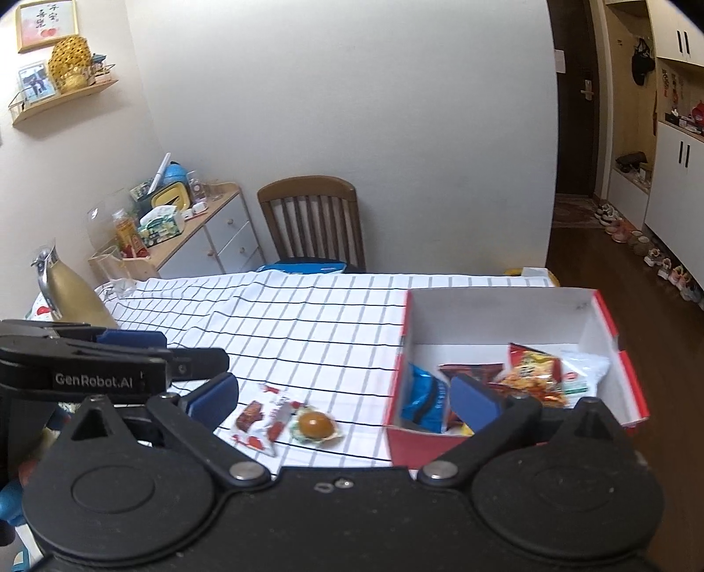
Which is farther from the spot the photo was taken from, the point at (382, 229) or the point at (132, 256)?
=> The point at (382, 229)
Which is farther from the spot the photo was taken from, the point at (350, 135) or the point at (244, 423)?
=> The point at (350, 135)
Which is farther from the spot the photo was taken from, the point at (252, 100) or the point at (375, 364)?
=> The point at (252, 100)
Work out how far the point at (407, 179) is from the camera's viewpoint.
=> About 116.2 centimetres
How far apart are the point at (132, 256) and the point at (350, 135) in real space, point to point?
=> About 85.9 centimetres
